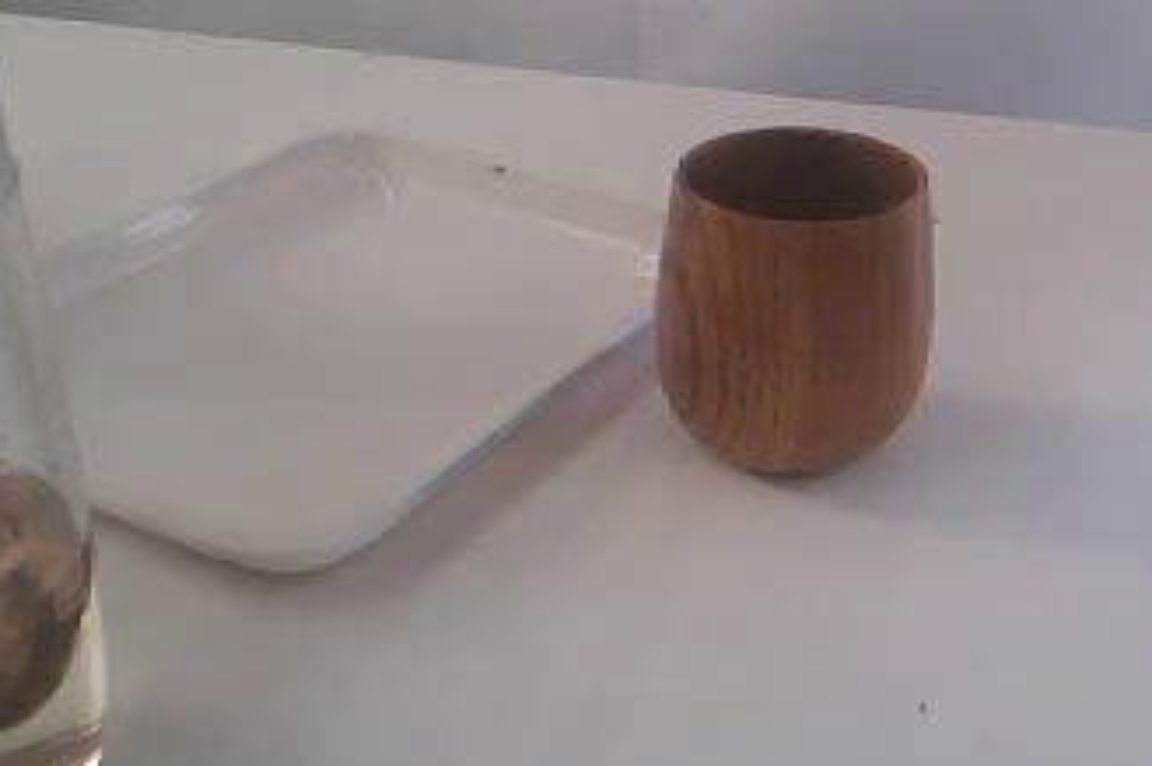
gripper aperture needed for the wooden cup? Answer in centimeters. Answer: ~7.2 cm
